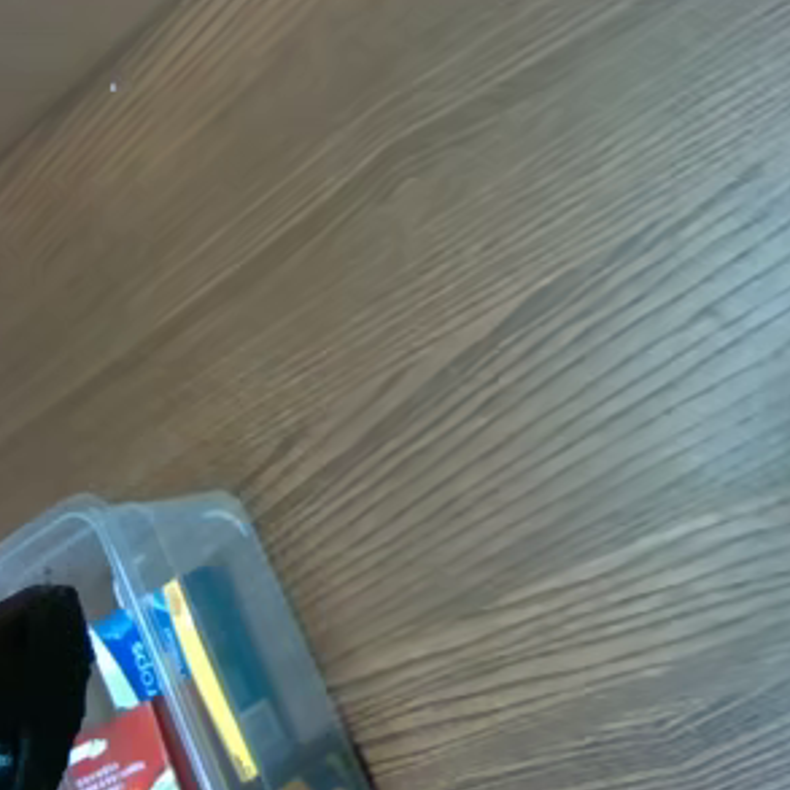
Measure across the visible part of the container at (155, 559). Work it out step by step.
Physical size ≈ 18.6 cm
Edges: (27, 526), (344, 732)
Size in the image = √((344 - 27)² + (732 - 526)²) = 378 px
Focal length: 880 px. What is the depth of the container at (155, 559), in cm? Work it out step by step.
Depth = focal length · physical size / size in the image = 880 · 18.6 / 378 = 43.3 cm
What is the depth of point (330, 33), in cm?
45.3
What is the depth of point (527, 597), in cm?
40.4
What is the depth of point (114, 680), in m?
0.458
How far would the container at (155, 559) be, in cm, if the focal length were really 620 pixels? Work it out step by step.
Depth = focal length · physical size / size in the image = 620 · 18.6 / 378 = 30.5 cm
